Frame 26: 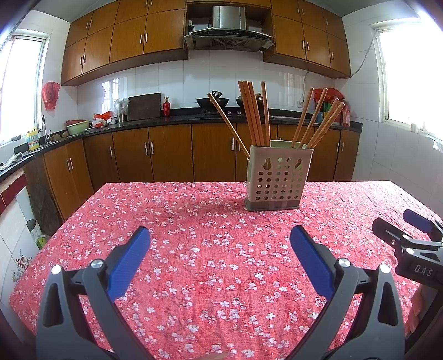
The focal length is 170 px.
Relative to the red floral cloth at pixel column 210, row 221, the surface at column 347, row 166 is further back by 51.4 in.
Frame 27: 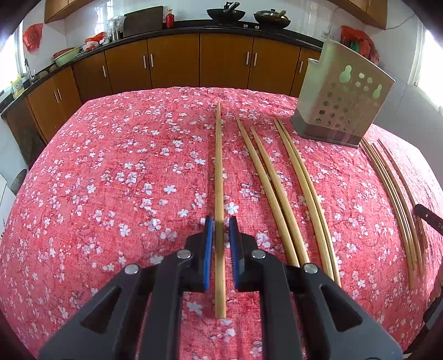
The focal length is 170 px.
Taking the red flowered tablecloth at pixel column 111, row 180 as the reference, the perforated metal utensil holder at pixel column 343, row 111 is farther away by 0.9 in.
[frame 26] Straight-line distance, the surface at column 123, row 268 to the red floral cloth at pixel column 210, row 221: 10.5 in.
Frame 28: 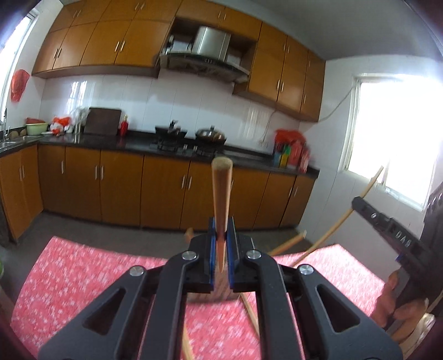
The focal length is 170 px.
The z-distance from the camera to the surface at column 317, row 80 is 66.8 in.
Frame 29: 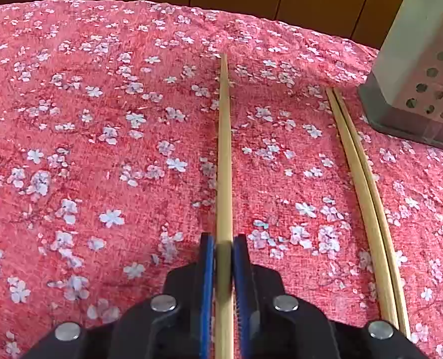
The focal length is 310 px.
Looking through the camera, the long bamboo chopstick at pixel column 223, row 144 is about 6.5 in away.
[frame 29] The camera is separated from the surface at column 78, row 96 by 7.0 in.
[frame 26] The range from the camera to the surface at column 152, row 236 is 10.9 in.
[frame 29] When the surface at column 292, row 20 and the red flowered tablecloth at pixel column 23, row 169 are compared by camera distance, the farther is the surface at column 292, row 20.
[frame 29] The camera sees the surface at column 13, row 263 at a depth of 4.3 in.
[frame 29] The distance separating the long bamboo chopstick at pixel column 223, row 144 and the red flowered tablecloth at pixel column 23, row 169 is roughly 4.3 in.
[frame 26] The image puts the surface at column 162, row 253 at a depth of 9.6 in.
